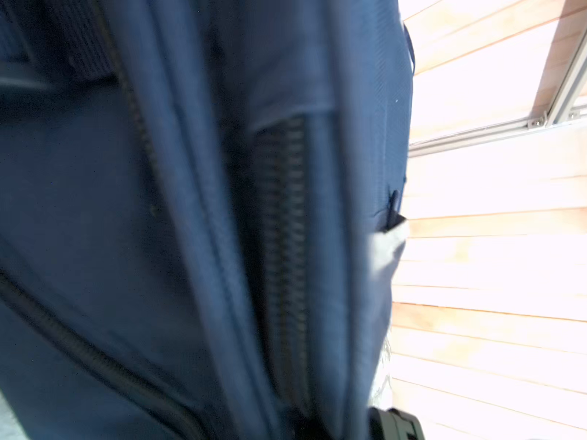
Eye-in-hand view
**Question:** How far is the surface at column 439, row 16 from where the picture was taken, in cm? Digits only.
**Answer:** 44.3

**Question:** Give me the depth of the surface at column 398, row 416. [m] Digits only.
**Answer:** 0.126

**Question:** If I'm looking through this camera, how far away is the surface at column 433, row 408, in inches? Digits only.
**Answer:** 26.3

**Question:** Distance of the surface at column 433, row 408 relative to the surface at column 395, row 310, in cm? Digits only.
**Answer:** 24.6

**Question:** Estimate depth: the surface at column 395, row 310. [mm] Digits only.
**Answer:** 765

